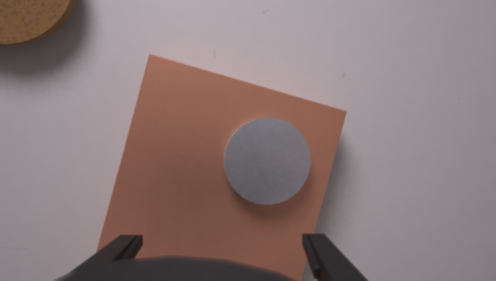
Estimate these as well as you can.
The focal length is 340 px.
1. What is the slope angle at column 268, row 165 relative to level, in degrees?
0
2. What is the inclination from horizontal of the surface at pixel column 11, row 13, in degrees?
0
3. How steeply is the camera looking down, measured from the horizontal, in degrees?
83
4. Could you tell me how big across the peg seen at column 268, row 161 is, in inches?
1.8
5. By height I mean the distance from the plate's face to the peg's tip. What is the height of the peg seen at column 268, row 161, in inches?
0.3
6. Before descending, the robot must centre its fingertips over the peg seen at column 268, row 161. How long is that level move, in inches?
1.5
